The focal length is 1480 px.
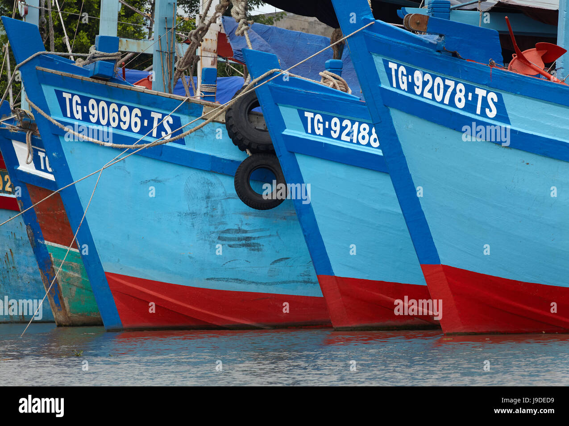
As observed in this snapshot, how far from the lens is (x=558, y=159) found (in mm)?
13809

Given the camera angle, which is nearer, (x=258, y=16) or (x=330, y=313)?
(x=330, y=313)

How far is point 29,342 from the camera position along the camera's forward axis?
16863mm

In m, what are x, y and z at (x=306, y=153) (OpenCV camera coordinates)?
(0.25, -0.67, 16.70)

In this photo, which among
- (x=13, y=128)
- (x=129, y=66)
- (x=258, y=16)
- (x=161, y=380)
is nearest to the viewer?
(x=161, y=380)

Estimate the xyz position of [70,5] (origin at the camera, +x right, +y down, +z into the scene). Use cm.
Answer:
(-569, -553, 3938)

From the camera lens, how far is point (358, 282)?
1700 centimetres

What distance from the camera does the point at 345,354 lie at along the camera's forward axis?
13320mm

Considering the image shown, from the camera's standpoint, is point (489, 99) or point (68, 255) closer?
point (489, 99)

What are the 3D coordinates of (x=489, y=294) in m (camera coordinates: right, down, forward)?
(2.01, 0.80, 14.53)

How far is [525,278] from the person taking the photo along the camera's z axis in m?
14.4

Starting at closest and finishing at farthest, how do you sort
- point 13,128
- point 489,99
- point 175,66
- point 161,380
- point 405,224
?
1. point 161,380
2. point 489,99
3. point 405,224
4. point 13,128
5. point 175,66

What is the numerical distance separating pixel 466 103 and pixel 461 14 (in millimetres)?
4976

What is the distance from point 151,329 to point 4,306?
6.32m

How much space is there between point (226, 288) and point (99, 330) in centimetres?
199

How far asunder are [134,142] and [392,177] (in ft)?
14.9

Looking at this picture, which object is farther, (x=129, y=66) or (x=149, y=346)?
(x=129, y=66)

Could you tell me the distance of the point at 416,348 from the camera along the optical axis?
1376cm

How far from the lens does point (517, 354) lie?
40.7ft

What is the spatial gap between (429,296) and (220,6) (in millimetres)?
5054

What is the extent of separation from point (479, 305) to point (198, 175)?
4688mm

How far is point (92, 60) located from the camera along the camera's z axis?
18206 millimetres

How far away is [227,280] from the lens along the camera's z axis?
719 inches
